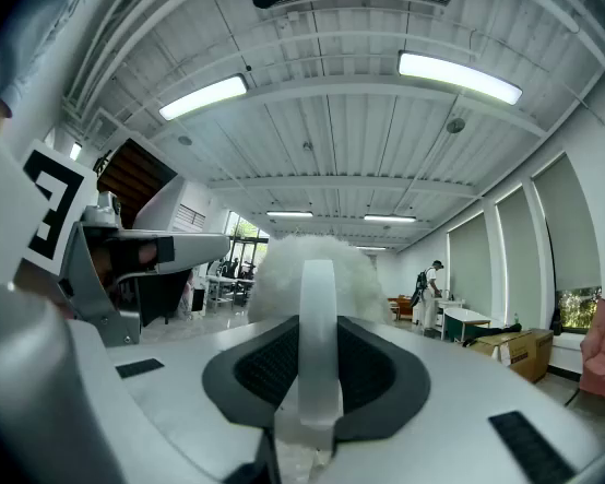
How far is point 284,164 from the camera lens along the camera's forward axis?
2788 millimetres

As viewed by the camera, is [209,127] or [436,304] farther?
[436,304]

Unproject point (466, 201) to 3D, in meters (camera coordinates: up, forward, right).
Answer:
(0.803, 2.350, 3.254)

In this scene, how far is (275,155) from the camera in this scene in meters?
2.579

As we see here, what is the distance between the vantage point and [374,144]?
78.52 inches

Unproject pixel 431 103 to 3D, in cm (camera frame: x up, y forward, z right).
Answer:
(149.9, 113.6, 134.9)

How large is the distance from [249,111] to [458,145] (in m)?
2.830

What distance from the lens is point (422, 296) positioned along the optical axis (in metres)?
3.122

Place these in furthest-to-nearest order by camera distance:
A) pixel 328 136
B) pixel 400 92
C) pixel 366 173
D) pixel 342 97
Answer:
pixel 366 173 → pixel 328 136 → pixel 342 97 → pixel 400 92

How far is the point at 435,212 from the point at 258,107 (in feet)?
14.121

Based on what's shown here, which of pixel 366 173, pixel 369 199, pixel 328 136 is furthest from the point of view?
pixel 369 199

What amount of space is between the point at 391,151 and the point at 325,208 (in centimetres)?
239.7

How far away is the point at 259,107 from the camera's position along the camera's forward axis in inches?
66.86

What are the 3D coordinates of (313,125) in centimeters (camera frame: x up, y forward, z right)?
(151.7, 188.4, 12.2)

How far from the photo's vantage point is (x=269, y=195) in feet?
13.091

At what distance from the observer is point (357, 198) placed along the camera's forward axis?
11.464 feet

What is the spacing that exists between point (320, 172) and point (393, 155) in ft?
4.202

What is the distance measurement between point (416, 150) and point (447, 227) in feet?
9.442

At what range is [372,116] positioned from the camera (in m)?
1.567

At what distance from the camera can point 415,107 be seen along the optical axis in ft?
4.154

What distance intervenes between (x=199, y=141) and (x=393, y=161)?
3188 millimetres

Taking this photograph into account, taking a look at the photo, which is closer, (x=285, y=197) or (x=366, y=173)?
(x=366, y=173)
